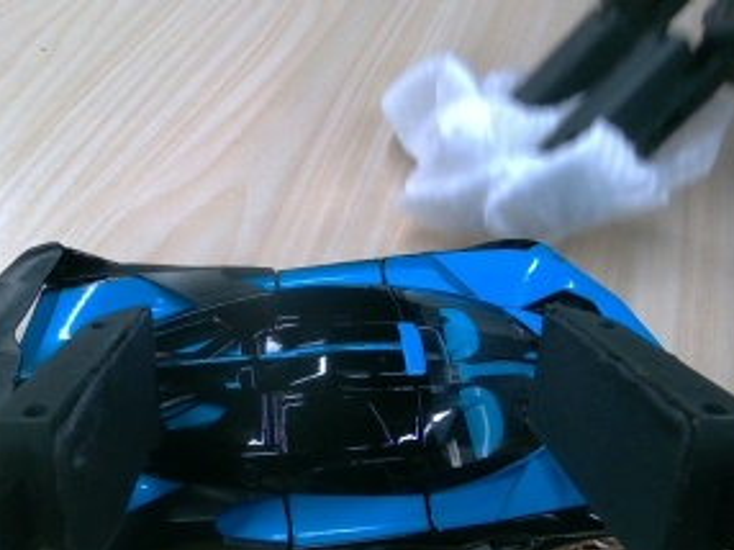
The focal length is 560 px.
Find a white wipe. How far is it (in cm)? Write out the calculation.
Location: (499, 186)
Endpoints: (396, 134), (693, 180)
Size in pixels = √((693 - 396)² + (180 - 134)²) = 301 px
Physical size ≈ 7.8 cm
Depth = focal length × physical size / size in pixels = 560 × 7.8 / 301 = 14.5 cm
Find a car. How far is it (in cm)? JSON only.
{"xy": [350, 458], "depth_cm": 8.8}
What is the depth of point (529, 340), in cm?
10.4
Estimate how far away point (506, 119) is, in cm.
13.4
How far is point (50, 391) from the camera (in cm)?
6.5
